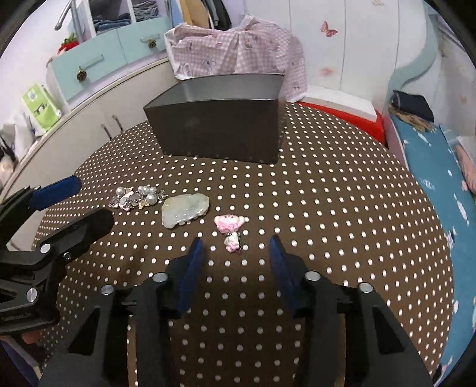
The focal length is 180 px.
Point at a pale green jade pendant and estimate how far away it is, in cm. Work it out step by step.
Position in the image: (184, 210)
Opposite edges: (161, 216), (209, 200)
Size in the image = √((209 − 161)² + (216 − 200)²) = 51 px
Actual size ≈ 4.3 cm
Depth = focal length × actual size ÷ size in the image = 180 × 4.3 ÷ 51 = 15.2 cm
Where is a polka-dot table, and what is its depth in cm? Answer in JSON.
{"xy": [327, 223], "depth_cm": 13.0}
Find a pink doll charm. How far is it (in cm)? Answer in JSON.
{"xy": [231, 228], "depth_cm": 13.5}
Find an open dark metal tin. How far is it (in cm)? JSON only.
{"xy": [217, 119], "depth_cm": 15.5}
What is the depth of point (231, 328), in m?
0.095
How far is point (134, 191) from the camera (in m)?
0.184
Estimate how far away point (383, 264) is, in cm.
9.8
